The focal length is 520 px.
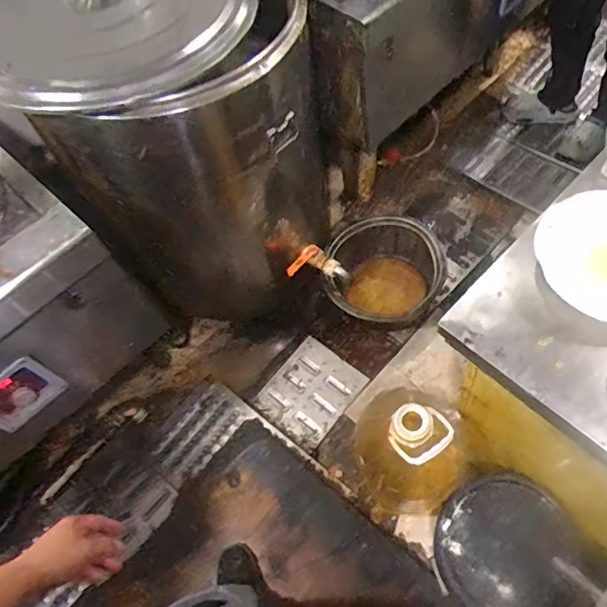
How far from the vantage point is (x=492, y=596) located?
0.991 meters

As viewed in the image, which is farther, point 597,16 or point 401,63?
point 597,16

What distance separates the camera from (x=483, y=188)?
1910 mm

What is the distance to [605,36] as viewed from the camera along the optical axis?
1796mm

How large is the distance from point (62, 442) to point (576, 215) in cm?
150.0

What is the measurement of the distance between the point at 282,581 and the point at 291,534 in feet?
0.375

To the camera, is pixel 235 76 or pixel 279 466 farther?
pixel 279 466

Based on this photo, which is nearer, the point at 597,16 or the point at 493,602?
the point at 493,602

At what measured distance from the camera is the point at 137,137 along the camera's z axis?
3.531 ft

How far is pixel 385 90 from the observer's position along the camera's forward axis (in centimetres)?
144.0

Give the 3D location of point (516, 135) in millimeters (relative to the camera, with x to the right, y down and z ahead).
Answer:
(851, -675, 1989)

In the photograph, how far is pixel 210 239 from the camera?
1.534m

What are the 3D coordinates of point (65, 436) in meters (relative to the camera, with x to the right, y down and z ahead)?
(-0.677, 0.383, 1.621)

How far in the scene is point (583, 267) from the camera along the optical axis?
77.3 cm

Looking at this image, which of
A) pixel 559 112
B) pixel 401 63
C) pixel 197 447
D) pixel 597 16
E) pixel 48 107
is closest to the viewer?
pixel 48 107

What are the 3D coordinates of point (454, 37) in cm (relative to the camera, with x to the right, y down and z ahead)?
(45.5, -80.3, 152.1)

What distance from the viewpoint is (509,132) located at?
2008mm

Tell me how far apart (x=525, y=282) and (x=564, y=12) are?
5.250 ft

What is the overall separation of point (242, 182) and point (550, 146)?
130.7 centimetres

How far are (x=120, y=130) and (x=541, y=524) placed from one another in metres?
1.164

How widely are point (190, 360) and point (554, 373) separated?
1.285 meters

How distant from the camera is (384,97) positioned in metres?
1.457

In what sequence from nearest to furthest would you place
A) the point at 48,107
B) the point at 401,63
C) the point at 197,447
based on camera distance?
the point at 48,107 < the point at 401,63 < the point at 197,447
